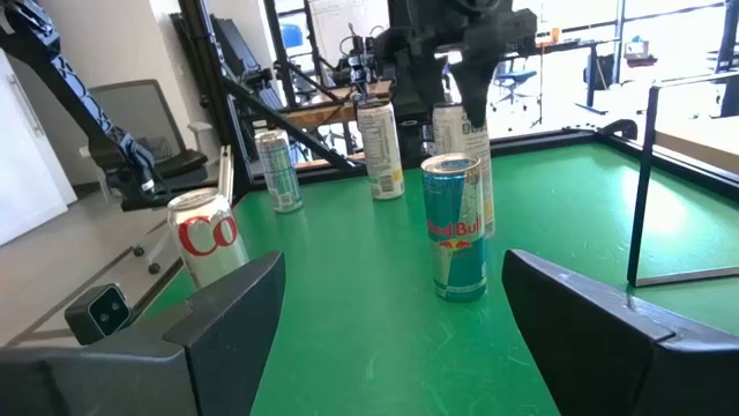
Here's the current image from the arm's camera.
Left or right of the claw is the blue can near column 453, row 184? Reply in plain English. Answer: Right, no doubt.
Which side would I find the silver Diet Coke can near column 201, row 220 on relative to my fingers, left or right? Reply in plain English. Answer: Left, as far as I can tell.
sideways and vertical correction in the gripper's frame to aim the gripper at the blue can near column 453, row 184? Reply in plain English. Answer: To line the gripper up with the blue can near column 453, row 184 in its own frame, it should move 6.0 cm to the right and 3.7 cm down.
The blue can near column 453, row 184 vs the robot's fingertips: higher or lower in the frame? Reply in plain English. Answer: The blue can near column 453, row 184 is higher in the frame.
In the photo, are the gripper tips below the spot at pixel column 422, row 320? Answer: No.
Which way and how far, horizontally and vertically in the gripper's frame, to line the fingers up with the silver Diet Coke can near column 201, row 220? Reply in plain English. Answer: The gripper should go 17.7 cm to the left and 8.8 cm down.
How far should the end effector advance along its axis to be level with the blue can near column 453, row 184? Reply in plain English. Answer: Approx. 20.5 cm.
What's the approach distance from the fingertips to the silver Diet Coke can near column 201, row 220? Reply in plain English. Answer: Something like 25.1 cm.
